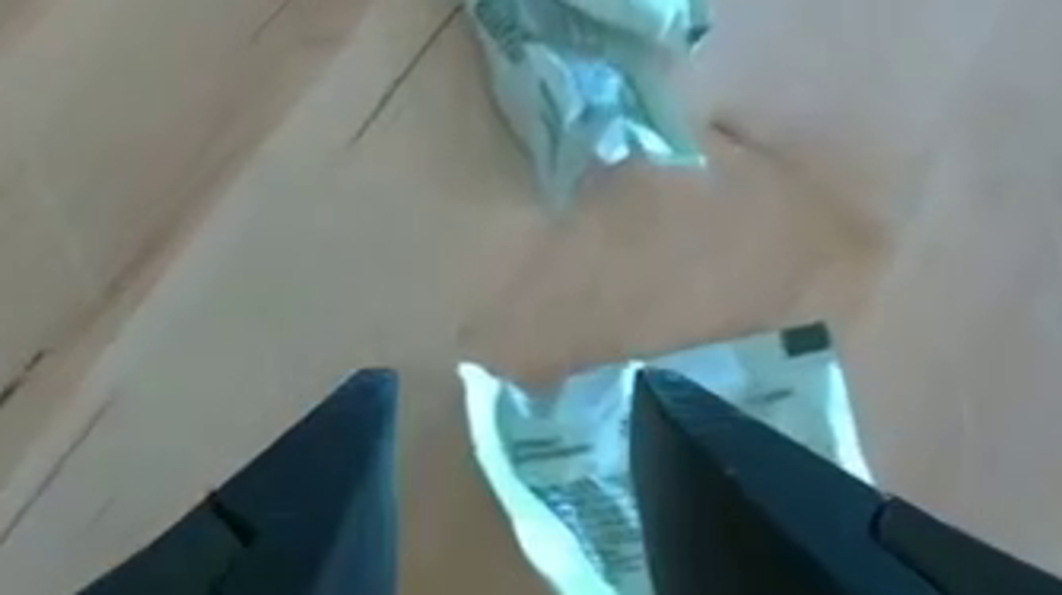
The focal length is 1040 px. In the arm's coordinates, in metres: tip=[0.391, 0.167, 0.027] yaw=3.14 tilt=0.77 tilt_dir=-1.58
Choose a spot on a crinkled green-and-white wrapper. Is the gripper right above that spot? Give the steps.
Crinkled green-and-white wrapper: pixel (548, 431)
Where the gripper would land: (521, 471)
Error right in the image ≈ 0.004 m
Error up in the image ≈ 0.007 m
Image right, in the arm's axes = (cos(yaw), sin(yaw)) = (cos(3.14), sin(3.14)) = (-1.000, 0.002)
Image up, in the arm's axes = (-sin(yaw), cos(yaw)) = (-0.002, -1.000)
Move = error right × image right + error up × image up = 0.004 × (-1.000, 0.002) + 0.007 × (-0.002, -1.000) = (-0.004, -0.007) m
Goal = tip + move = (0.391, 0.167) + (-0.004, -0.007) = (0.387, 0.160) m
Distance to move = √((-0.004)² + (-0.007)²) = 0.008 m
Lined up (within 0.02 m)? 0.008 < 0.02, so yes
